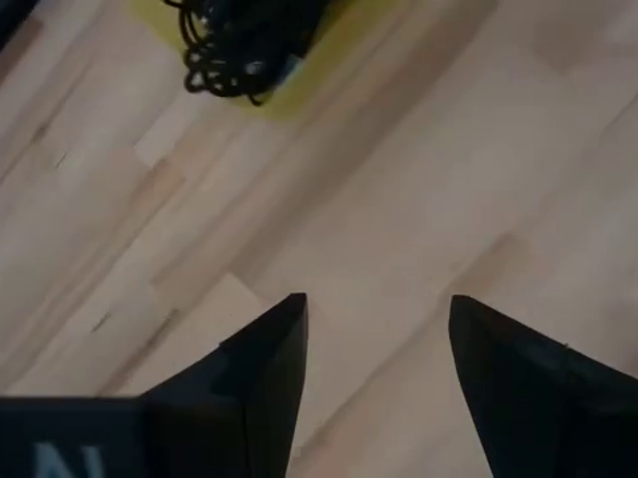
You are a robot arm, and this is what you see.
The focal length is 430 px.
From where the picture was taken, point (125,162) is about thirty-five centimetres away.
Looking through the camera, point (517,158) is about thirty centimetres away.
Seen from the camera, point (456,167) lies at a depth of thirty-one centimetres.
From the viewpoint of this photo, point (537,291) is thirty-one centimetres away.
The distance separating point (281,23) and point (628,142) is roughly twenty-five centimetres.
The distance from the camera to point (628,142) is twenty-nine centimetres.
